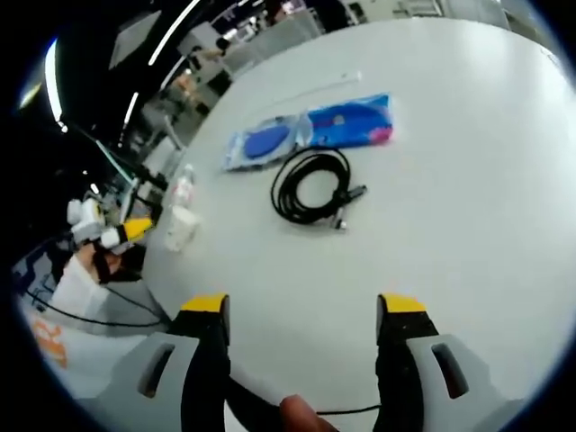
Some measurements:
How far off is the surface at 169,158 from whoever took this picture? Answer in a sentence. It's about 63.0 inches away.
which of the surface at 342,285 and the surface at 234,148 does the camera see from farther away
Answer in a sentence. The surface at 234,148 is deeper.
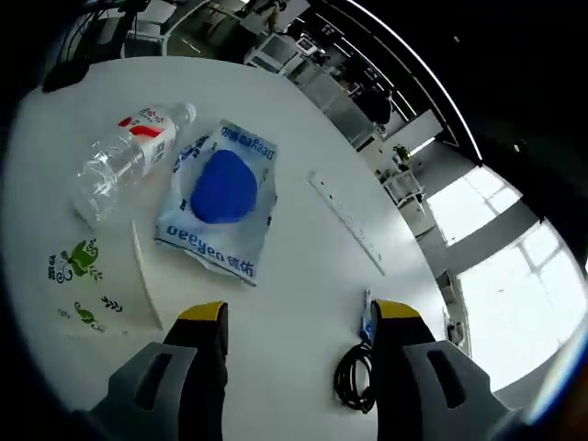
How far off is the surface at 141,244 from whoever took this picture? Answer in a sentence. It's about 4.8 inches away.
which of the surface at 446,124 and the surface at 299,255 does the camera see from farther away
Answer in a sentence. The surface at 446,124 is deeper.
